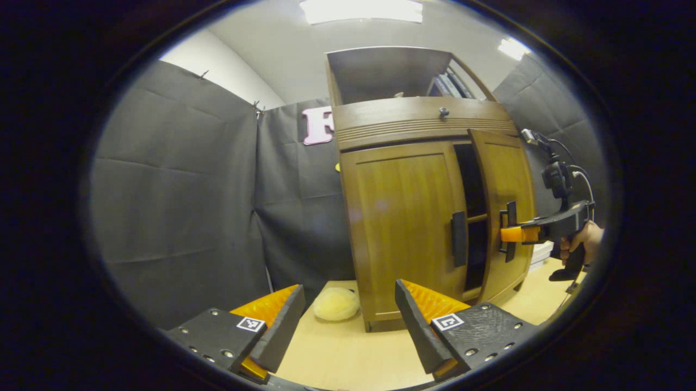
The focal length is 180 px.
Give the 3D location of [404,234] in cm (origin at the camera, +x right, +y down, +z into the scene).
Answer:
(13.6, 9.7, 38.8)

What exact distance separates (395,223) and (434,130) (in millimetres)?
293

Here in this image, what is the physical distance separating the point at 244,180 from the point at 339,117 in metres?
0.75

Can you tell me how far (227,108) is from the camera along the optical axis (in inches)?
31.18

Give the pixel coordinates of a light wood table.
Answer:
[348, 353]

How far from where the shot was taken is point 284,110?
1119mm

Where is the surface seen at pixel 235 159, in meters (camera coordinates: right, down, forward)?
(-0.654, -0.260, 0.854)

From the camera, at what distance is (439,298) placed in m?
0.09

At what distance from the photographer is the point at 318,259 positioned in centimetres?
95.0

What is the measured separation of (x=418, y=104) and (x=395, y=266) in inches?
19.87

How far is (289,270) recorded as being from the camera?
37.23 inches

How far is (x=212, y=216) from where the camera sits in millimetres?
635

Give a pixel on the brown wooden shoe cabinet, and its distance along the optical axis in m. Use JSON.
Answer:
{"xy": [418, 122], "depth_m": 0.393}

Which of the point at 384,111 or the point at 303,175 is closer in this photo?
the point at 384,111

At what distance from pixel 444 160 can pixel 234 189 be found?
3.154ft

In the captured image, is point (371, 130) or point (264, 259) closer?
point (371, 130)

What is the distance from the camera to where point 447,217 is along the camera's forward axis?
37.1 cm

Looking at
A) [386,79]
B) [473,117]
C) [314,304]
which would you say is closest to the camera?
[473,117]

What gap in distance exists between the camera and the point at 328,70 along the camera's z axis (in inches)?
20.49
